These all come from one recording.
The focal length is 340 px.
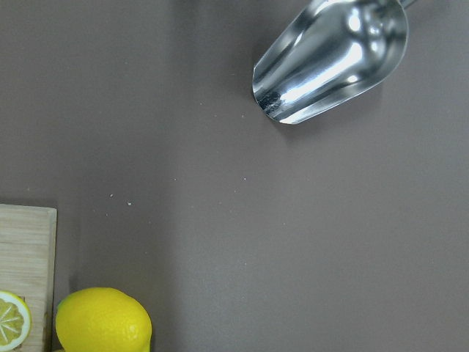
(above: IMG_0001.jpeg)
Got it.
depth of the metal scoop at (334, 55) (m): 0.317
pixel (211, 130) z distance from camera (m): 0.342
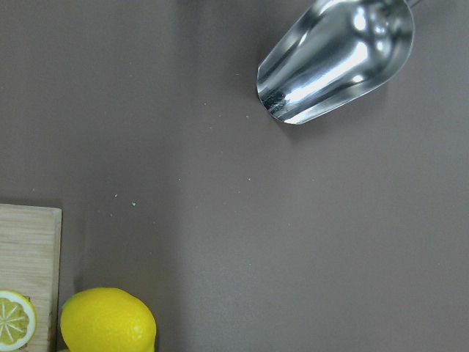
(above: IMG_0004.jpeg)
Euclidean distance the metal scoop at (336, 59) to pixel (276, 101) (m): 0.067
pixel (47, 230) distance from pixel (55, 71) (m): 0.156
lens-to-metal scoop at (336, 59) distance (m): 0.316
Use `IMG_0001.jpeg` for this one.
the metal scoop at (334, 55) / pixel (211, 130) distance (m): 0.138
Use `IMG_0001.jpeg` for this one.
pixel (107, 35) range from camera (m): 0.334
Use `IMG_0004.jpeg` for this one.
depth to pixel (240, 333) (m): 0.351
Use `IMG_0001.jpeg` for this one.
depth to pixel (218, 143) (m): 0.343
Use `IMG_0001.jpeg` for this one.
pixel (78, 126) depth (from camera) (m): 0.337
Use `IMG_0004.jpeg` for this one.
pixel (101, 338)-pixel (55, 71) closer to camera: pixel (101, 338)
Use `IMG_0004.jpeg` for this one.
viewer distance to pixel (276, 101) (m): 0.332
